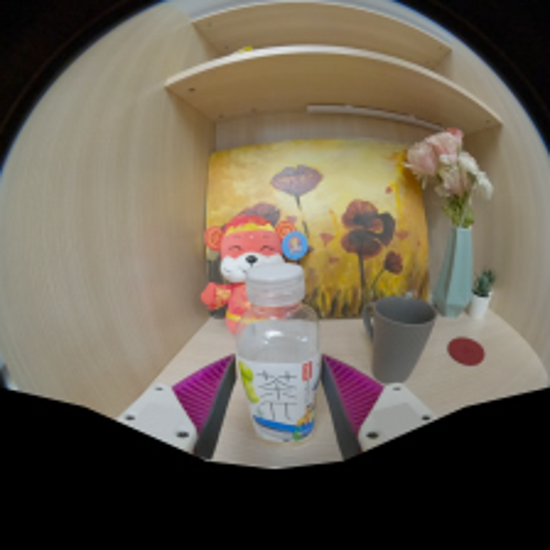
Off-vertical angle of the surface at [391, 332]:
9°
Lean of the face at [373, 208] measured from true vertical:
13°
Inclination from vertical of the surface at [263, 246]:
26°
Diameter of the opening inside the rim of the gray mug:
0.083 metres
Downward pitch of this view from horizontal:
15°
